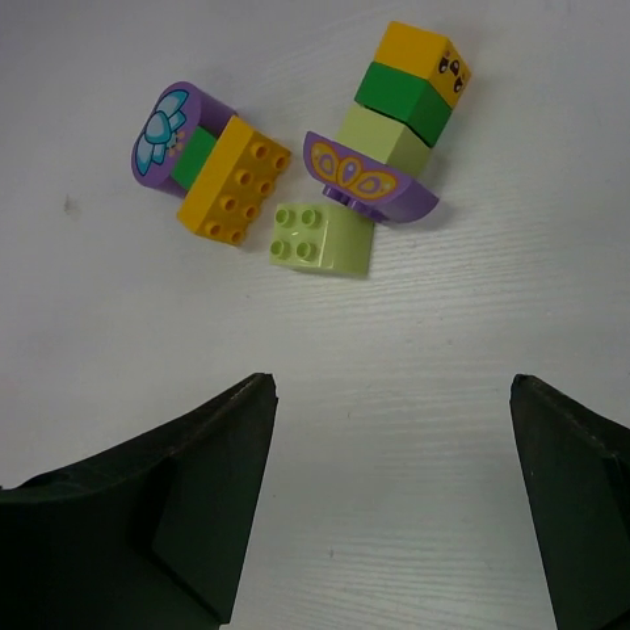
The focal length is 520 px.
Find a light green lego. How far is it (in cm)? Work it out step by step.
Position in the image: (318, 236)
Opposite edges: (273, 233), (372, 242)
Span in the image = √((372 - 273)² + (242 - 233)²) = 99 px
Physical span ≈ 5.1 cm
Depth = focal length · physical span / span in the image = 520 · 5.1 / 99 = 26.8 cm
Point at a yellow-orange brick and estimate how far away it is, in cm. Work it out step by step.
Position in the image: (235, 180)
Opposite edges: (205, 235), (262, 135)
Span in the image = √((262 - 205)² + (235 - 135)²) = 115 px
Physical span ≈ 6.0 cm
Depth = focal length · physical span / span in the image = 520 · 6.0 / 115 = 27.1 cm
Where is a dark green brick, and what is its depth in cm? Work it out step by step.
Position in the image: (404, 97)
Opposite edges: (365, 75), (445, 123)
Span in the image = √((445 - 365)² + (123 - 75)²) = 93 px
Physical span ≈ 4.2 cm
Depth = focal length · physical span / span in the image = 520 · 4.2 / 93 = 23.5 cm
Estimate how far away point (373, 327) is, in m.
0.25
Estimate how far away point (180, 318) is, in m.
0.31
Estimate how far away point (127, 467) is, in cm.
8.2
